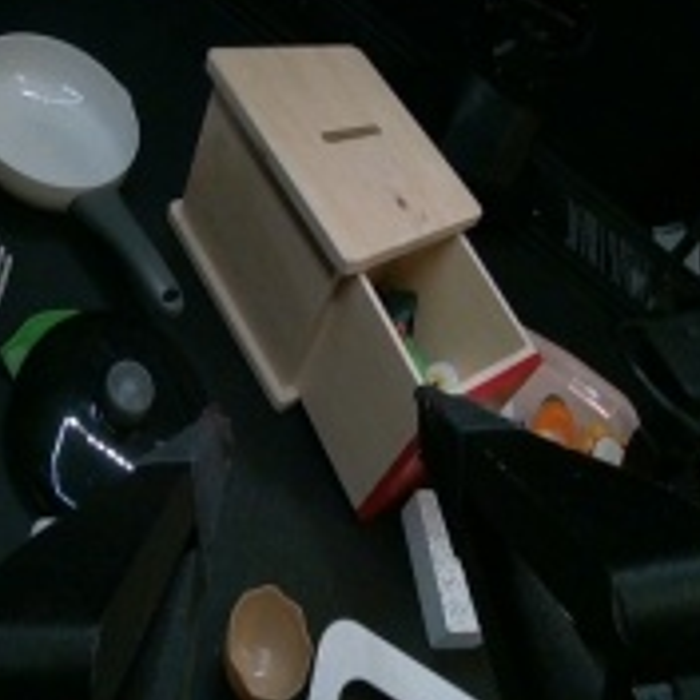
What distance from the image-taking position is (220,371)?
361mm

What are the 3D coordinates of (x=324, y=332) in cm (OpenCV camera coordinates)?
(-1.5, -0.8, 34.7)

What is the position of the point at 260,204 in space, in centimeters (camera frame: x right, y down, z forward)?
(-5.2, -6.3, 35.6)

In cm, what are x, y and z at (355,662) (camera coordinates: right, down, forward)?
(0.2, 10.1, 27.2)

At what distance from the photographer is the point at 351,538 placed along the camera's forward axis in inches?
13.55

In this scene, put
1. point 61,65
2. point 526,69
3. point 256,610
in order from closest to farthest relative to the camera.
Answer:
point 256,610 < point 61,65 < point 526,69

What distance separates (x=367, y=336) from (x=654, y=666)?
0.838 ft

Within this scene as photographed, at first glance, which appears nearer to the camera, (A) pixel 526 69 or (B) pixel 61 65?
(B) pixel 61 65

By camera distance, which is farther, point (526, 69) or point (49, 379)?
point (526, 69)

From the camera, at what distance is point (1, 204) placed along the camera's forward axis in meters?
0.351

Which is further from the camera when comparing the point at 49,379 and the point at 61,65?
the point at 61,65

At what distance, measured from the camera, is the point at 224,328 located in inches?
14.97

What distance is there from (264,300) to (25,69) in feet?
0.676

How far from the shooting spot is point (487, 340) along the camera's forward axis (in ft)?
1.297

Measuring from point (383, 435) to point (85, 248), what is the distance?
196 millimetres

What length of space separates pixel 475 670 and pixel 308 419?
0.137 meters

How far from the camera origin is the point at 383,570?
13.51 inches

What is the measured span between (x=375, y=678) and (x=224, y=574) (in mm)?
81

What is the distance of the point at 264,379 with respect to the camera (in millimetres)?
368

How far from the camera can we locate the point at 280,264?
353mm

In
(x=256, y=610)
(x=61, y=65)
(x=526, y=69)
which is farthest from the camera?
(x=526, y=69)

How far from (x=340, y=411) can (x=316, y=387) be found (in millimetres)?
20

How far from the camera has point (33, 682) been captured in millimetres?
68
